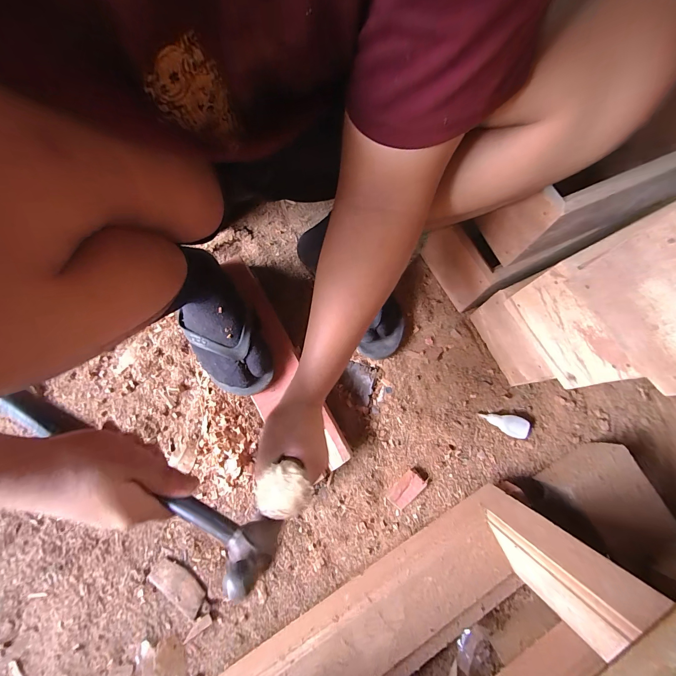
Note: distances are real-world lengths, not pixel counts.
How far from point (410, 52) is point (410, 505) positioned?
0.54m

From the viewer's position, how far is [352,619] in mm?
389

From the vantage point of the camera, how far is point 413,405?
53.8 centimetres

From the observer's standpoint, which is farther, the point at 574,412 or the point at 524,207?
the point at 574,412

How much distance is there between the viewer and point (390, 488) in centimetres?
50.1

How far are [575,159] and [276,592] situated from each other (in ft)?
2.10

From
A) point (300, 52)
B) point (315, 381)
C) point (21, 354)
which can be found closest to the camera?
point (21, 354)

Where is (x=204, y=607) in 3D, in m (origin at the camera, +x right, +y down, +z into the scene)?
(-0.193, 0.390, 0.446)

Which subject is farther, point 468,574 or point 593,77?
point 468,574

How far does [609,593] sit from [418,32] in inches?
17.48

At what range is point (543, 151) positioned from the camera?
0.26 metres

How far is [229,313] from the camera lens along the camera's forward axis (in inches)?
18.58

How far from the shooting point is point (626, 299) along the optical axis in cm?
28.3

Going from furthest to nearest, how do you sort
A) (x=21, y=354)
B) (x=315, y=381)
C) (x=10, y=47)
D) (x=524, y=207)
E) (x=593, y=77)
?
1. (x=524, y=207)
2. (x=315, y=381)
3. (x=593, y=77)
4. (x=21, y=354)
5. (x=10, y=47)

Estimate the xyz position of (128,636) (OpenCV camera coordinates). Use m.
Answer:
(-0.298, 0.424, 0.439)

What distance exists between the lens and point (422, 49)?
16.7 cm

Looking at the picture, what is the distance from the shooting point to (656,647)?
19.7 cm

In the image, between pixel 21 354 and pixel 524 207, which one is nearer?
pixel 21 354

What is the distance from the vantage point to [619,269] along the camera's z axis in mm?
277

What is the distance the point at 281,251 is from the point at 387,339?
27.6 cm

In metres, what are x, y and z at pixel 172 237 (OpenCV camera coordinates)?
(-0.157, -0.096, 0.294)

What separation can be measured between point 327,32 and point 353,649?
0.60 m

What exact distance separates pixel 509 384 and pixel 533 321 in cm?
16.0
